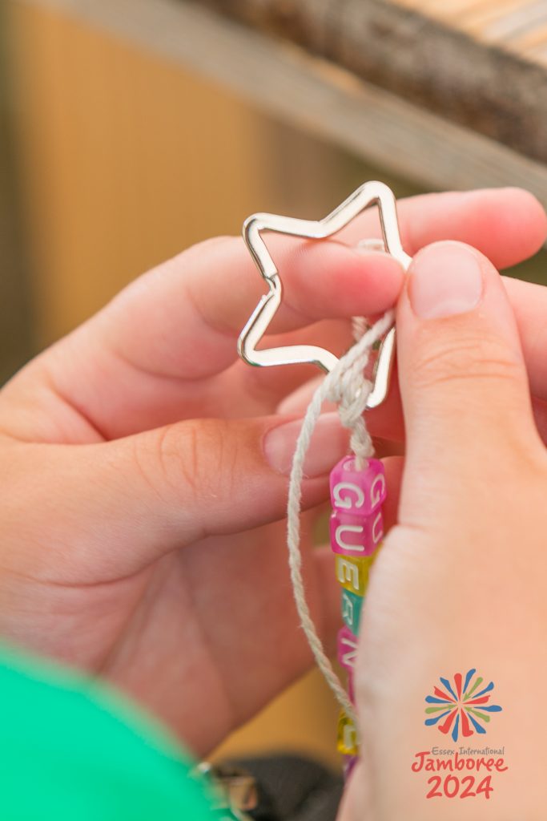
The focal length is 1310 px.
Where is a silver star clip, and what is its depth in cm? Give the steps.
Pixel: (275, 285)
Edge pixels: (291, 363), (366, 182)
Span in the image = sqrt((366 - 291)^2 + (363 - 182)^2) = 196 px
Real span: about 2.9 cm
Depth = focal length * real span / span in the image = 1310 * 2.9 / 196 = 19.4 cm
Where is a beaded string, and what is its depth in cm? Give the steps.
Pixel: (363, 449)
Edge pixels: (343, 715), (355, 324)
Span in the image = sqrt((355 - 343)^2 + (715 - 324)^2) = 391 px
Real span: about 5.7 cm
Depth = focal length * real span / span in the image = 1310 * 5.7 / 391 = 19.1 cm
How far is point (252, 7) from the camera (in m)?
0.26
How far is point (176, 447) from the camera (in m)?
0.21
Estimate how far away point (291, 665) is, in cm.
25.9
